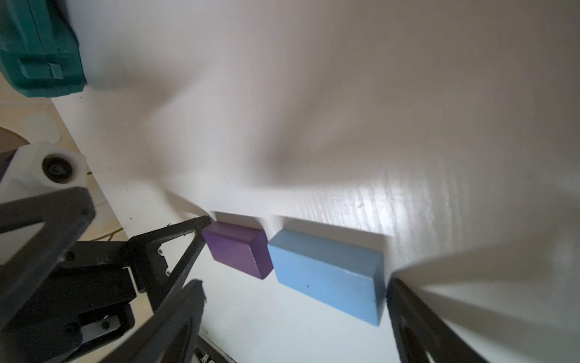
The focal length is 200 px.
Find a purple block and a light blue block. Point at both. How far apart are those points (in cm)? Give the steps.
Purple block: pixel (239, 248), depth ~ 13.3 cm
Light blue block: pixel (326, 276), depth ~ 9.4 cm
Offset across the image ~ 5.1 cm
Depth offset = 13.3 - 9.4 = 3.9 cm
Distance = sqrt(offset across the image**2 + depth offset**2) = sqrt(5.1**2 + 3.9**2) = 6.4 cm
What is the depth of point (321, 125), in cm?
8.6
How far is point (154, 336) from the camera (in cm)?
6.5
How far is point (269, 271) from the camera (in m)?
0.138
